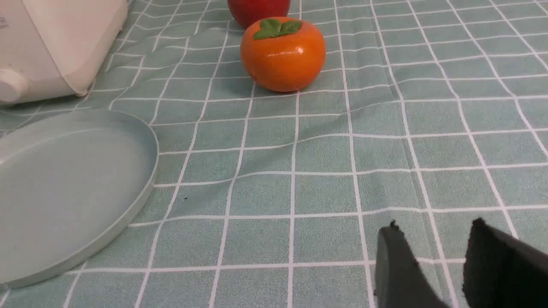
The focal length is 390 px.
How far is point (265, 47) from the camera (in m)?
0.360
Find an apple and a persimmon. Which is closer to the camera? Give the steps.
Apple: pixel (244, 13), depth ≈ 47.8 cm
Persimmon: pixel (282, 47), depth ≈ 35.6 cm
Compare the depths: 35.6 < 47.8
Closer: persimmon
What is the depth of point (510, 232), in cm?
24.1
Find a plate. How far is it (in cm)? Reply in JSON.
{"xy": [78, 158], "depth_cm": 35.4}
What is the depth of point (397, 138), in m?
0.317
